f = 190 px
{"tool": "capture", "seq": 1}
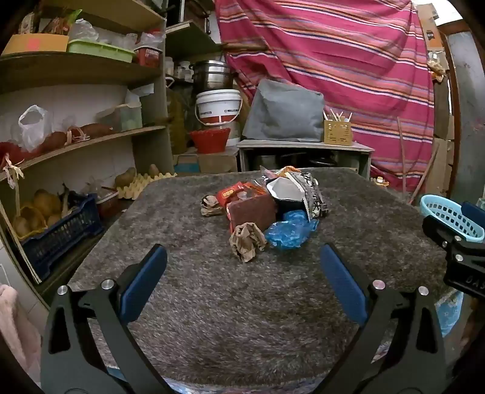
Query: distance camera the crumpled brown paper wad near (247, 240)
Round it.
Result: 0.26 m
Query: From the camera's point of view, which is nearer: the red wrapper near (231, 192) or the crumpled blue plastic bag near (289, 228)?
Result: the crumpled blue plastic bag
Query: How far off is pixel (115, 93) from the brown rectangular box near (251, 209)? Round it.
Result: 0.95 m
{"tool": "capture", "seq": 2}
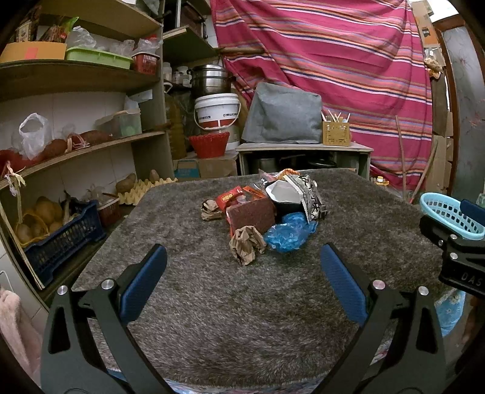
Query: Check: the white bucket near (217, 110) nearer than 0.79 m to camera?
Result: nope
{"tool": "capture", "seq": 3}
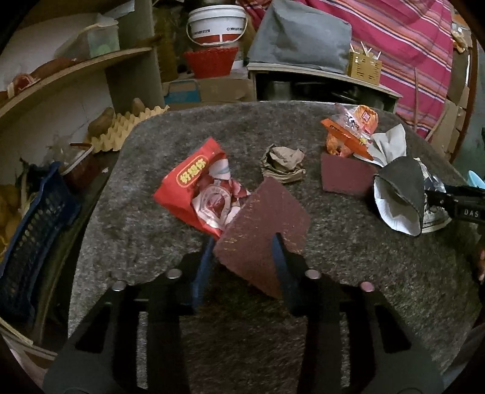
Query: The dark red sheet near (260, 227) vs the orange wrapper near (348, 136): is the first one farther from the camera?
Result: nope
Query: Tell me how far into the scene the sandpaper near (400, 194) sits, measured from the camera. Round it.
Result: 0.13 m
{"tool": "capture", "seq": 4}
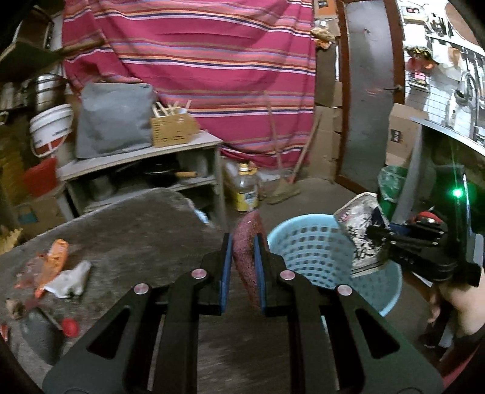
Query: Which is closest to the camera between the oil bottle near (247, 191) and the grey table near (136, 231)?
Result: the grey table
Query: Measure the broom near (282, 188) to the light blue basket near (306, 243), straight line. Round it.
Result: 1.07 m
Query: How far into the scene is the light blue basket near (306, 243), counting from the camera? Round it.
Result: 0.38 m
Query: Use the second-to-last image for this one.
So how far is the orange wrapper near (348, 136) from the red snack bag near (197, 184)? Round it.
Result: 0.19 m
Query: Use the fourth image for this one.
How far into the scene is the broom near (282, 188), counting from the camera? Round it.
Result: 1.43 m
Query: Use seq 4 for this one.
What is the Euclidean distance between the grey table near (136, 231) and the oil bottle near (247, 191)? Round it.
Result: 0.88 m
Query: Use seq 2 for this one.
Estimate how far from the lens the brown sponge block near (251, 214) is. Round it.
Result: 0.31 m
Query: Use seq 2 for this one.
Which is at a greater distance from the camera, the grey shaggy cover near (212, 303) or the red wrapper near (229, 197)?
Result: the red wrapper
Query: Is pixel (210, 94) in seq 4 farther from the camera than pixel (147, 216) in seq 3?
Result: yep
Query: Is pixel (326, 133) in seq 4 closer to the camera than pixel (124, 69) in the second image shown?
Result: nope
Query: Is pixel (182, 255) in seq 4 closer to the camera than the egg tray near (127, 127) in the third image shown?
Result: yep
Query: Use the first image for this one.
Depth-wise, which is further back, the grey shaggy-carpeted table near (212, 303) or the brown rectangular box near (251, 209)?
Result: the brown rectangular box
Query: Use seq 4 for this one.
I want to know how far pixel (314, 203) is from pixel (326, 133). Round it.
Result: 0.69 m
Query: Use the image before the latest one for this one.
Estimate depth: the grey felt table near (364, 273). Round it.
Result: 0.13 m
